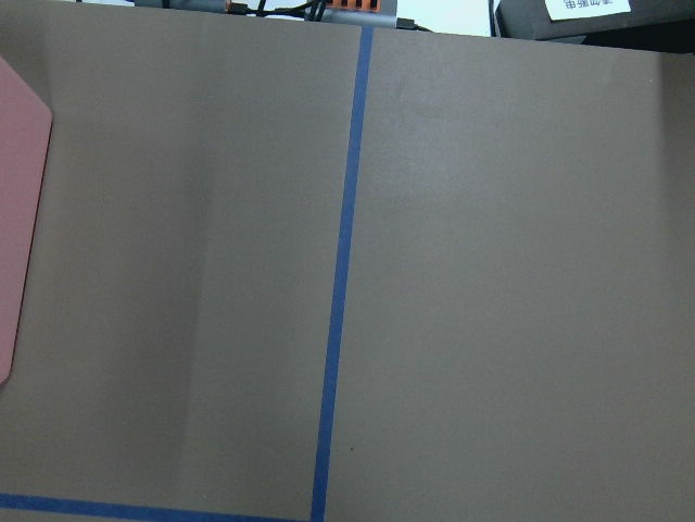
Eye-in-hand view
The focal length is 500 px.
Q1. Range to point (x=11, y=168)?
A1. Roughly 14.0 inches.

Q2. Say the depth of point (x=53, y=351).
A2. 14.9 inches.

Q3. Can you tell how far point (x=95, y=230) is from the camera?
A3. The camera is 15.5 inches from point (x=95, y=230).

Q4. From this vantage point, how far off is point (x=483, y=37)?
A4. I'd estimate 17.0 inches.

